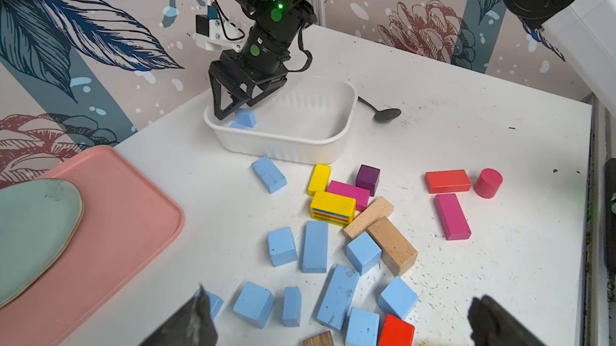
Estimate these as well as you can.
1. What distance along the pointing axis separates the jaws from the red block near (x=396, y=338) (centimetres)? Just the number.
10.0
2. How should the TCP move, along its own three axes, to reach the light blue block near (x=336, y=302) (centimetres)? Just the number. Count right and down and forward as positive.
(-0.2, 18.9, 13.9)
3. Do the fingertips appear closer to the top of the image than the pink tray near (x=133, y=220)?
no
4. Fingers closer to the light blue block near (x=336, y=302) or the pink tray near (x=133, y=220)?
light blue block
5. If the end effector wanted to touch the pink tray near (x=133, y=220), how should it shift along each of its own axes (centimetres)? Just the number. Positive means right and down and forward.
(-29.1, 17.3, 24.7)
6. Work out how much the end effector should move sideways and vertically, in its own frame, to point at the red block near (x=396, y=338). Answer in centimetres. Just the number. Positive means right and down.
(5.6, 18.6)
